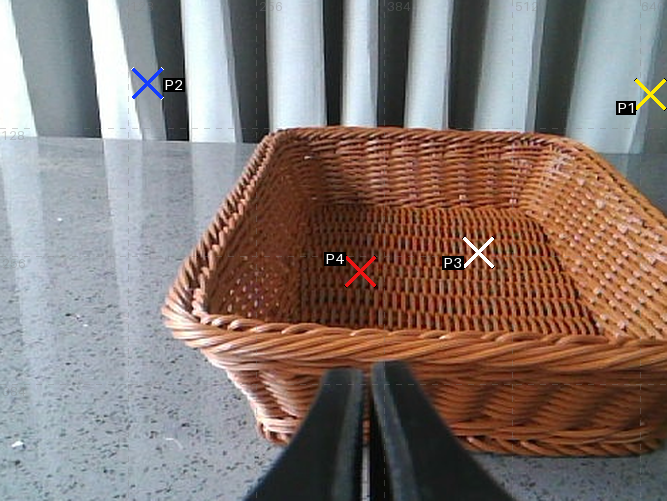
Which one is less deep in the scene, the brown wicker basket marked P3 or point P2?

the brown wicker basket marked P3

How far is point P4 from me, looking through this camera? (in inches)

17.4 inches

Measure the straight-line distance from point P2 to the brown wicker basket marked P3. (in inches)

17.3 inches

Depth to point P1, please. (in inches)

28.6 inches

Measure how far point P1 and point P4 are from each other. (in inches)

18.3 inches

